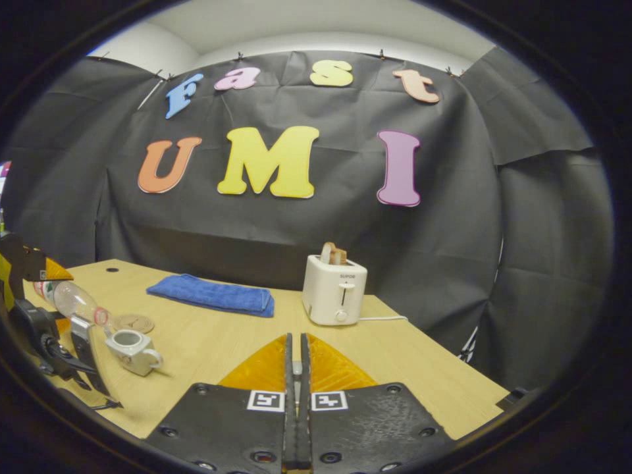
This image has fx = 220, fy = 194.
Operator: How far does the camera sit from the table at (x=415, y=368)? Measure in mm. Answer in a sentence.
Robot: In this image, the depth of the table at (x=415, y=368) is roughly 279mm.
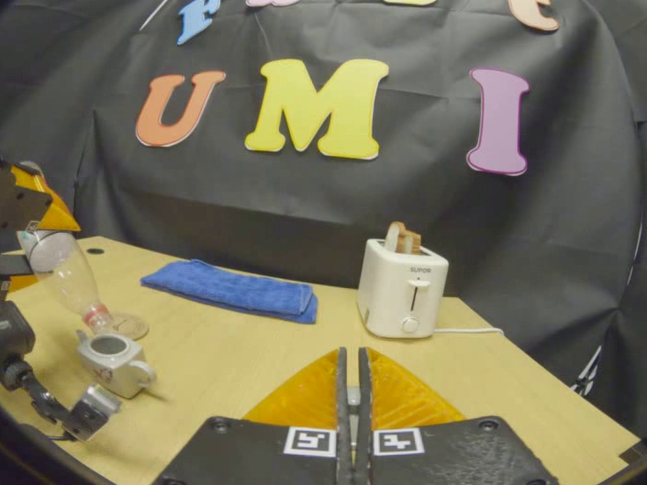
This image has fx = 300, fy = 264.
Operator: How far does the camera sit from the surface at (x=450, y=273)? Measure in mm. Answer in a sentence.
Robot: In this image, the depth of the surface at (x=450, y=273) is roughly 686mm.
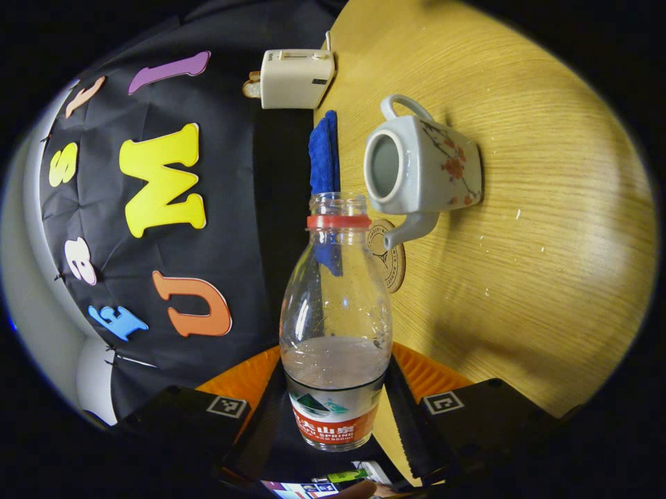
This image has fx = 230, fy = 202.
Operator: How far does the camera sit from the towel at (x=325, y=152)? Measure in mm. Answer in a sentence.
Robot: In this image, the depth of the towel at (x=325, y=152) is roughly 393mm.
